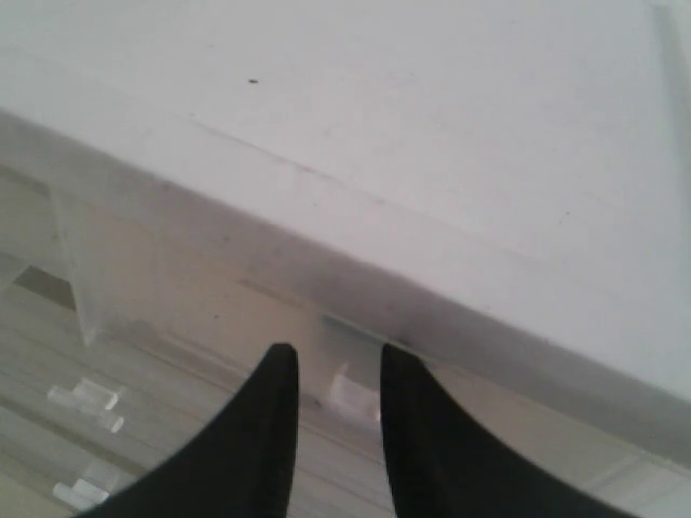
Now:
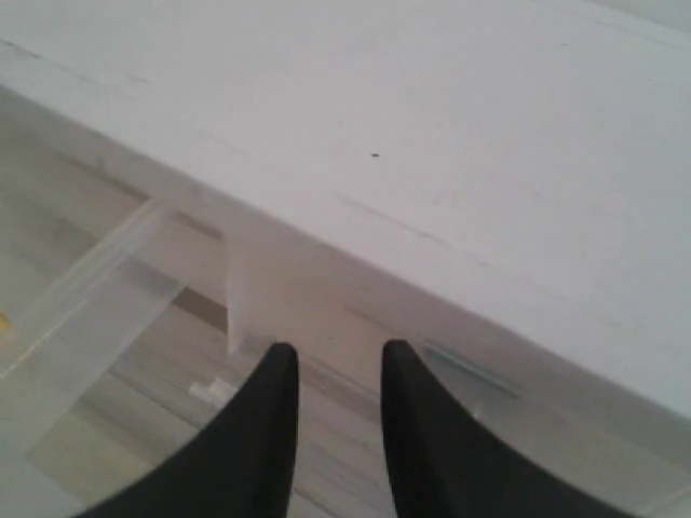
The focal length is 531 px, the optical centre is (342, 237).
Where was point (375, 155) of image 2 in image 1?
[252, 81]
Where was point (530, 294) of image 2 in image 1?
[439, 237]
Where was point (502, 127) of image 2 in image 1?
[410, 58]
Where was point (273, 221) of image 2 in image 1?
[95, 155]
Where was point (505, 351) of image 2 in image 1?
[408, 311]
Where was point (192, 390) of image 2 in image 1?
[51, 394]
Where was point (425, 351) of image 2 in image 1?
[315, 321]
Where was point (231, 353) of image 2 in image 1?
[90, 344]
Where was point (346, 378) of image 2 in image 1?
[231, 364]
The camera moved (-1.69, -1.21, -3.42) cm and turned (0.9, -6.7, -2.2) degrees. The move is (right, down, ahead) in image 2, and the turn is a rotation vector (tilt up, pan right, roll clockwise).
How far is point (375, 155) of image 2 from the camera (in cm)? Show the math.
Same point in image 1: (252, 81)
Lens distortion: small
Corrected for the turn = (252, 81) rotated by (-0.9, 6.7, 2.2) degrees = (321, 90)
Parallax in y = 90 - 155 = -65 px
Pixels from centre = 90 - 237 = -147 px
Depth = (focal length * move down - pixels from centre * move ahead) / parallax = (531 * (-1.21) - (-147) * (-3.42)) / (-65) = (-642.51 - 502.74) / (-65) = -1145.25 / (-65) = 17.6 cm
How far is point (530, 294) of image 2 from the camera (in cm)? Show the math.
Same point in image 1: (439, 237)
Lens distortion: small
Corrected for the turn = (439, 237) rotated by (-0.9, 6.7, 2.2) degrees = (505, 251)
Parallax in y = 251 - 294 = -43 px
Pixels from centre = 251 - 237 = 14 px
Depth = (focal length * move down - pixels from centre * move ahead) / parallax = (531 * (-1.21) - 14 * (-3.42)) / (-43) = (-642.51 - (-47.88)) / (-43) = -594.63 / (-43) = 13.8 cm
